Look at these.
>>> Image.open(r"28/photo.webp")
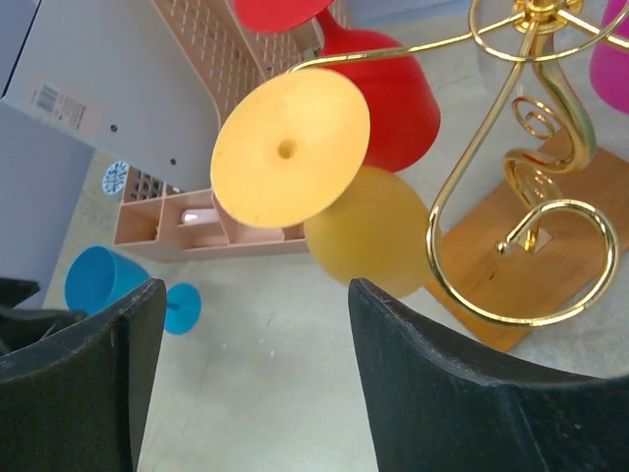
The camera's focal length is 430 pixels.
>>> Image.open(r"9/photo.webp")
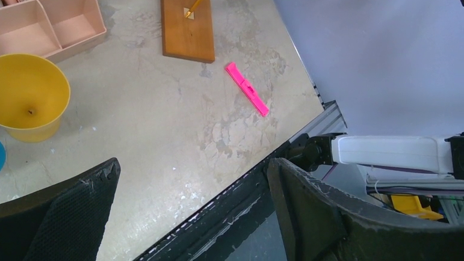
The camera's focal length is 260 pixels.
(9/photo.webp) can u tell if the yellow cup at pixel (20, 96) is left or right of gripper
left
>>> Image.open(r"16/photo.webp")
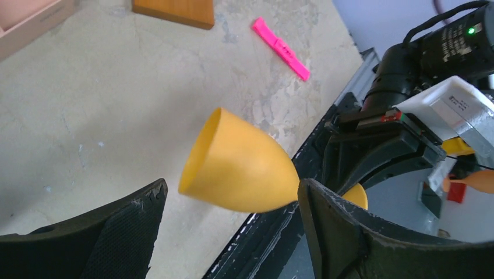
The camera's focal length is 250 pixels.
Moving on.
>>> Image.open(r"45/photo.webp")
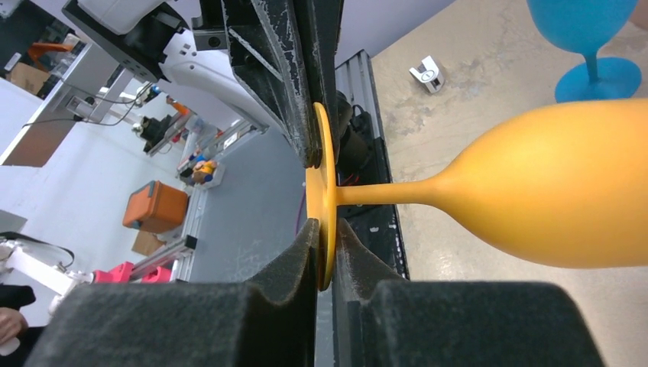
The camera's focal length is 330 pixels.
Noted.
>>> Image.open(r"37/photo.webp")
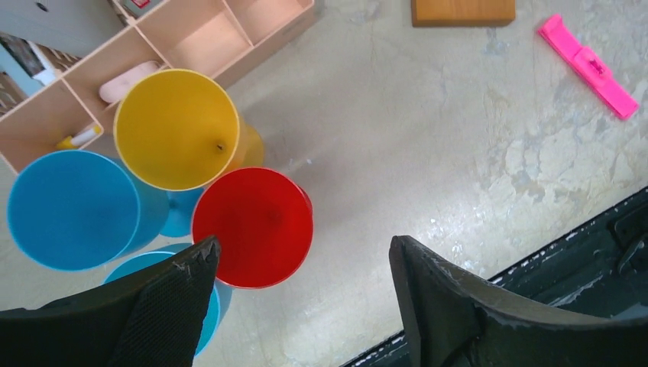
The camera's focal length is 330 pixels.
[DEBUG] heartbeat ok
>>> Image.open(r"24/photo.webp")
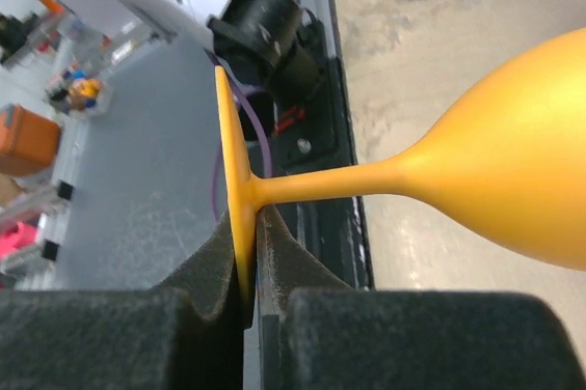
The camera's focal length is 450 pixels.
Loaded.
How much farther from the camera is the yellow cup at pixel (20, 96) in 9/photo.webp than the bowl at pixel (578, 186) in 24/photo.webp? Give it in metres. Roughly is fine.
0.22 meters
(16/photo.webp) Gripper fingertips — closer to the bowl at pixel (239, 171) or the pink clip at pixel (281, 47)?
the bowl
